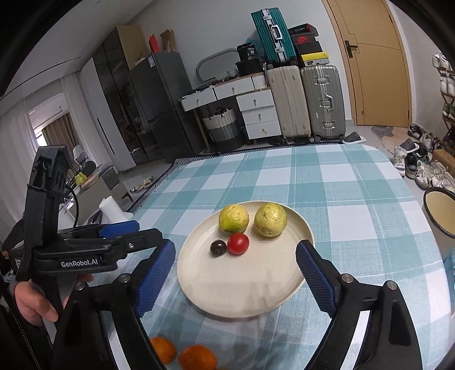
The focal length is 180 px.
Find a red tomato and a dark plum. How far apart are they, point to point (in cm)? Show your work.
Red tomato: pixel (238, 244), depth ≈ 24.0 cm
Dark plum: pixel (218, 247), depth ≈ 25.0 cm
Offset across the image ≈ 3.1 cm
Depth offset = 25.0 − 24.0 = 1.0 cm
Distance = √(offset across the image² + depth offset²) = √(3.1² + 1.0²) = 3.3 cm
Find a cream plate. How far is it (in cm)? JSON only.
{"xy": [235, 287], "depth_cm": 20.9}
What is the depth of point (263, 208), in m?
0.25
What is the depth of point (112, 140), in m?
2.42
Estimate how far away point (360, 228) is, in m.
0.22
